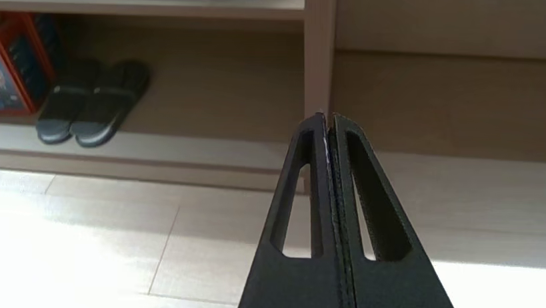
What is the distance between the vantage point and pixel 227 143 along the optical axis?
939 millimetres

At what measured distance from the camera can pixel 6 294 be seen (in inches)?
32.15

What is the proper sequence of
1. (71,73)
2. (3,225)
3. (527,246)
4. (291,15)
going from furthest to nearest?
(71,73) > (3,225) > (527,246) > (291,15)

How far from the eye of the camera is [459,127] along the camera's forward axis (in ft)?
3.333

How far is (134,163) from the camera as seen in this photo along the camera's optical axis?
936 millimetres

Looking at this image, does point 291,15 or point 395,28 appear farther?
point 395,28

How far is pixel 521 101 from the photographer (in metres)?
1.055

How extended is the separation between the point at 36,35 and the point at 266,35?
55.8 centimetres

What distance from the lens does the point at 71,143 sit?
37.90 inches

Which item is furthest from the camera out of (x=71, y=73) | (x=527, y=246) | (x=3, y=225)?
(x=71, y=73)

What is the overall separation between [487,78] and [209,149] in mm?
744

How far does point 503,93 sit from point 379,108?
1.047ft

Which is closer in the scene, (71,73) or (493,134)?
(493,134)

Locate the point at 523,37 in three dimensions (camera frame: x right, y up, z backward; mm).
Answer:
(659, 306, -1115)

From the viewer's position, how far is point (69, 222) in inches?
36.10

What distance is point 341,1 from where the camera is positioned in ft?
3.665

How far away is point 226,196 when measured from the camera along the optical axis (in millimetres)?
939

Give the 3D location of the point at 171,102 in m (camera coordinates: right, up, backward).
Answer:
(-0.240, 0.122, -1.036)

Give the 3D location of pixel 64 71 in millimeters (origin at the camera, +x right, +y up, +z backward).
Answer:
(-514, 203, -1085)

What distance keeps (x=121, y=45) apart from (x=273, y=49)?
419 millimetres

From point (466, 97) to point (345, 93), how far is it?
0.302 m

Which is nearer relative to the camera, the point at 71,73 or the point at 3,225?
the point at 3,225

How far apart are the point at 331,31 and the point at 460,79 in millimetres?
628
